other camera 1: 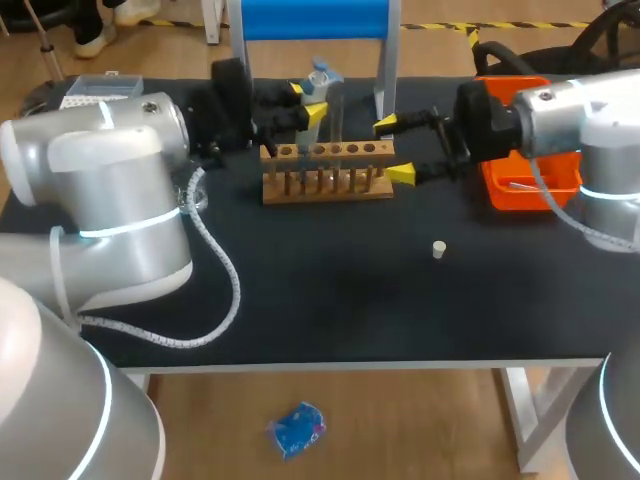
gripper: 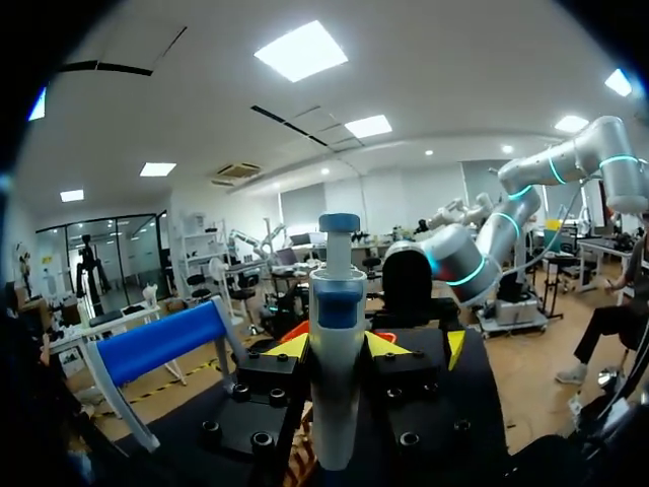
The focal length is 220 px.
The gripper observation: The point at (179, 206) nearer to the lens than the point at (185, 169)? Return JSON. {"estimate": false}
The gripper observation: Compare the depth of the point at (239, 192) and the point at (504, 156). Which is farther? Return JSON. {"estimate": "point at (239, 192)"}
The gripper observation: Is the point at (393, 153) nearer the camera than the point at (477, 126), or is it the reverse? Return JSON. {"estimate": "point at (477, 126)"}
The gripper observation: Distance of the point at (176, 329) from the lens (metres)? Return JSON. {"estimate_m": 0.28}
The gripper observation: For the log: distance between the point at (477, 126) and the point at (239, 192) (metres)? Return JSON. {"estimate_m": 5.49}
